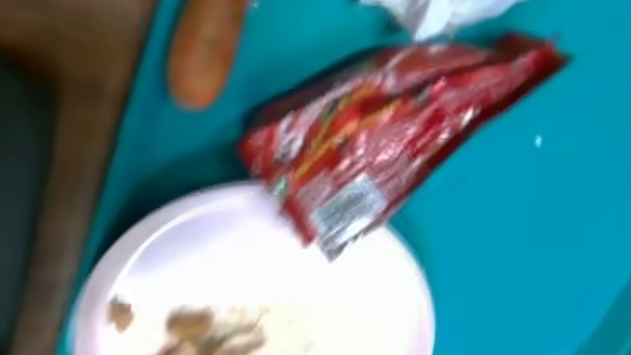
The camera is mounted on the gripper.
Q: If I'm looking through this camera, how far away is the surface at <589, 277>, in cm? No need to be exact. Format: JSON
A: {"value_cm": 32}
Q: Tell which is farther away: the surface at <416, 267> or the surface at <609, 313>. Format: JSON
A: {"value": "surface at <609, 313>"}
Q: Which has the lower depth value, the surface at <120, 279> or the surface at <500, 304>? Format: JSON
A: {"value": "surface at <120, 279>"}
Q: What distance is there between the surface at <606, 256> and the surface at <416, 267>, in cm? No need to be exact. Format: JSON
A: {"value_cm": 12}
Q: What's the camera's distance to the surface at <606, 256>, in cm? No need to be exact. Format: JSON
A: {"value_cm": 32}
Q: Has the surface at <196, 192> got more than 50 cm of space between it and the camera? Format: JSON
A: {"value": false}
